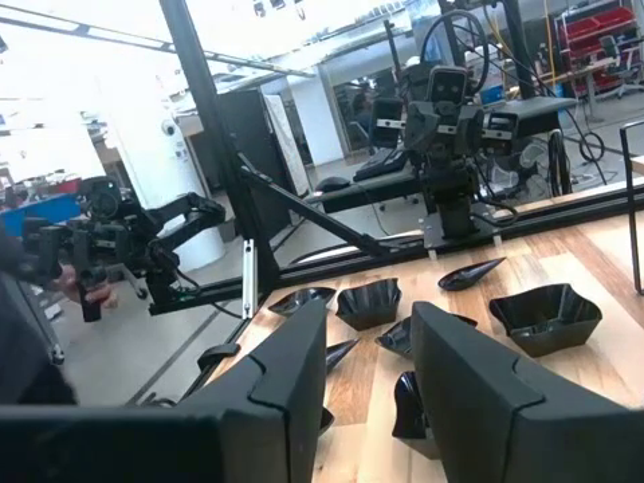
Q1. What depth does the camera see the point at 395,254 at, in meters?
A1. 0.735 meters

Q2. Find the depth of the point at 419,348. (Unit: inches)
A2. 3.8 inches

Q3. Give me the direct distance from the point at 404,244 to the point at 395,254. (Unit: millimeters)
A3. 28 millimeters

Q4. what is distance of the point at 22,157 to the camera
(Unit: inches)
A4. 142.7 inches

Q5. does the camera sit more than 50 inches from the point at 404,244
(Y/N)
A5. N

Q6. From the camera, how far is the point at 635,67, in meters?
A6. 3.847 meters

